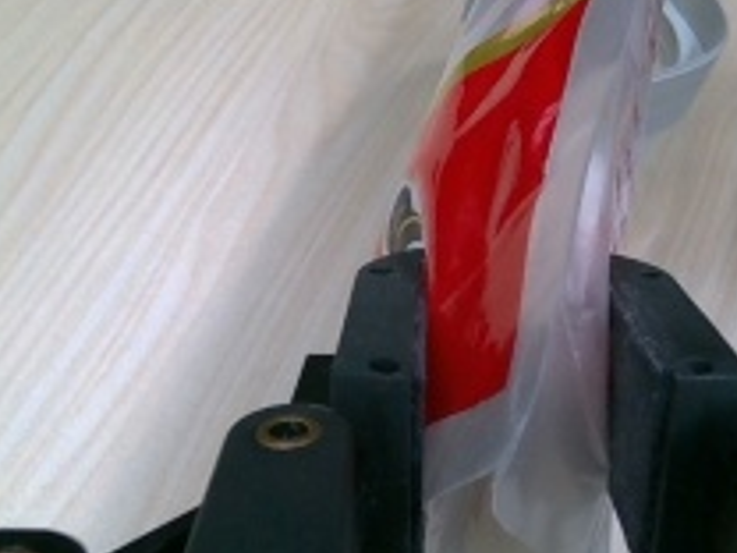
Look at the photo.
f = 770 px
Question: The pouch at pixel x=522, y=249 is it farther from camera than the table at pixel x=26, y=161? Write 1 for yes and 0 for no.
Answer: 0

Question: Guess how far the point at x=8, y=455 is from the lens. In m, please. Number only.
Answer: 0.283

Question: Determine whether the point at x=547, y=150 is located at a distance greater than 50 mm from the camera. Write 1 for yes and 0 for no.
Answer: 1

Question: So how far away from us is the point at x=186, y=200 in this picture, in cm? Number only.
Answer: 33.6

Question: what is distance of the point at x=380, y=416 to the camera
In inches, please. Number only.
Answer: 3.3

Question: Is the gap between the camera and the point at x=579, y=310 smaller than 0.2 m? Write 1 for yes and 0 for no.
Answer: 1

